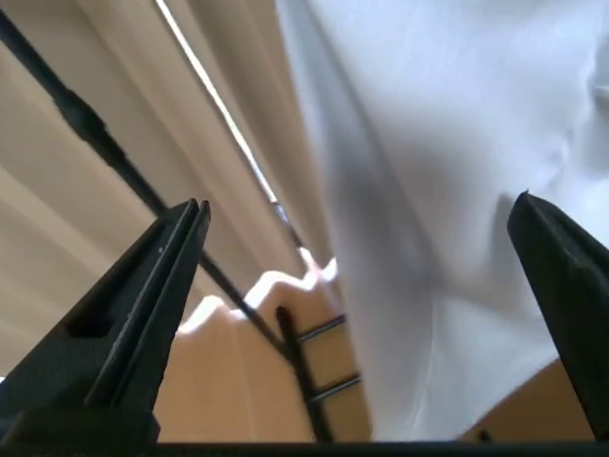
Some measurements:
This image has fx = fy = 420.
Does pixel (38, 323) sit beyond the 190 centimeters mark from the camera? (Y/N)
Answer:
N.
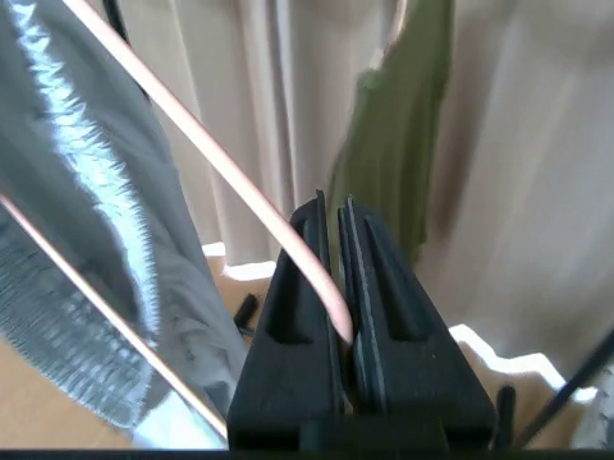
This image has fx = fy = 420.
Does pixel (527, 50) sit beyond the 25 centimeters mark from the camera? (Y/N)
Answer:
Y.
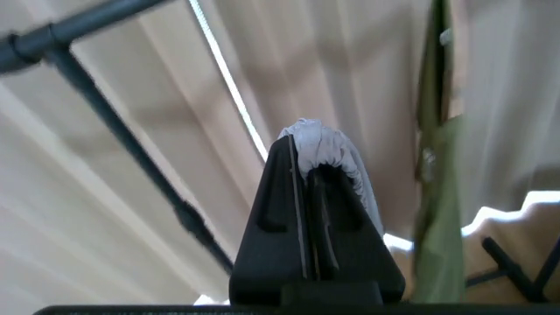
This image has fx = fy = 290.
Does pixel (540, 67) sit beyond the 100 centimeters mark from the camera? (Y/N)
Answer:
N.
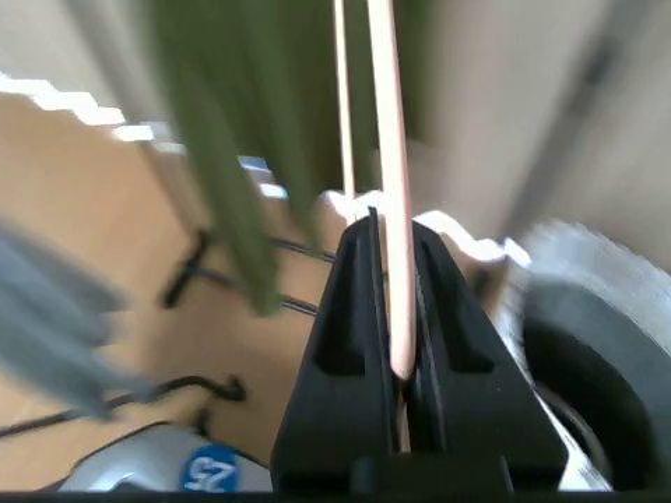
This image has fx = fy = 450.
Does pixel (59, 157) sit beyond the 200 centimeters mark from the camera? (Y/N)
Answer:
N.
